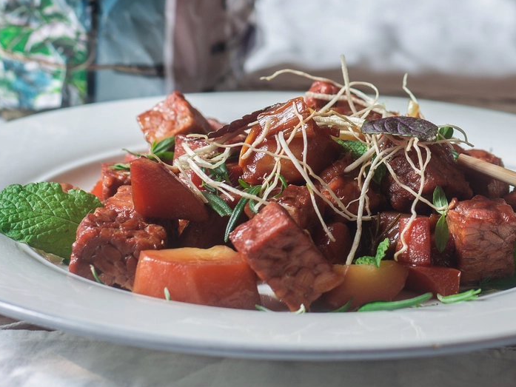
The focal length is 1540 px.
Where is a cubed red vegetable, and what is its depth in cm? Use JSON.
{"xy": [198, 276], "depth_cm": 50.6}
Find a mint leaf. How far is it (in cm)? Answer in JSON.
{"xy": [41, 214], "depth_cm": 54.3}
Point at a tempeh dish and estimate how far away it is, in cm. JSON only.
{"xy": [299, 213], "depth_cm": 54.7}
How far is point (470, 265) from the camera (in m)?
0.535
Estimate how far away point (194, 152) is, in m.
0.566
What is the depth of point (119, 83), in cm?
69.9
